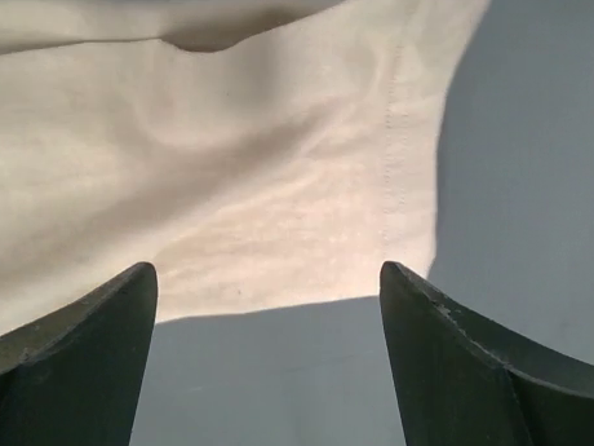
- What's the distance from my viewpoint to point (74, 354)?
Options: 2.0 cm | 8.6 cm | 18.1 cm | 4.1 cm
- 8.6 cm
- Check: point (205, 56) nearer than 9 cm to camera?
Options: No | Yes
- No
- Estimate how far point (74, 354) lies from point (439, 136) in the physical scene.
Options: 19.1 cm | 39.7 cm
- 19.1 cm
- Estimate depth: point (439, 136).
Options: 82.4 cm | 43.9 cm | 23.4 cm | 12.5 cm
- 23.4 cm
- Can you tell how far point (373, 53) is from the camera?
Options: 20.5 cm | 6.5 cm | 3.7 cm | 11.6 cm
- 20.5 cm
